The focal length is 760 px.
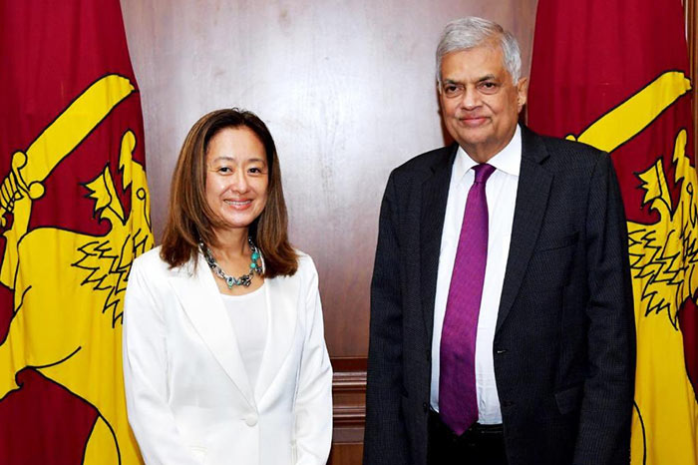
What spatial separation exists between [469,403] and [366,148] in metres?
1.34

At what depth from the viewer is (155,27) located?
2.93 metres

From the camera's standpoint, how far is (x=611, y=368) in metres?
1.89

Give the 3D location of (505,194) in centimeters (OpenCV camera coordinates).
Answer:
(42, -10, 205)

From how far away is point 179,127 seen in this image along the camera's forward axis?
2.96 metres

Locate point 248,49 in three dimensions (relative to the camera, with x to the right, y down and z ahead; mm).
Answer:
(-389, -709, 2945)

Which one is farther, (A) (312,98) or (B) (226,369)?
(A) (312,98)

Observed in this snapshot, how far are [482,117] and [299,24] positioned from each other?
3.92 feet

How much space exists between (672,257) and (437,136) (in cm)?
100

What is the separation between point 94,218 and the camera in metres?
2.49

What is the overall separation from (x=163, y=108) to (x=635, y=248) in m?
1.81

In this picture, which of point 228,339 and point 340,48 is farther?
point 340,48

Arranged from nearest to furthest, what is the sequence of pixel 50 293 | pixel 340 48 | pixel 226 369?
pixel 226 369 < pixel 50 293 < pixel 340 48

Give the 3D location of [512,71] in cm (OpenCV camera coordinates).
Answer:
(44, -43, 204)

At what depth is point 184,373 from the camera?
1.88 meters

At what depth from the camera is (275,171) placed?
2068 millimetres

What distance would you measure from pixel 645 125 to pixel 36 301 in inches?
81.2

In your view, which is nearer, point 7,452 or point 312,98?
point 7,452

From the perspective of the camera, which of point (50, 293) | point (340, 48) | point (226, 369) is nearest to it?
point (226, 369)

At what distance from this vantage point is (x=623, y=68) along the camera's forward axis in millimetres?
2498

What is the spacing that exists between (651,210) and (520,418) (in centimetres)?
99

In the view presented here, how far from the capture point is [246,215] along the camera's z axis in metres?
1.96

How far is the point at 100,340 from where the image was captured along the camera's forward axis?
8.28 ft
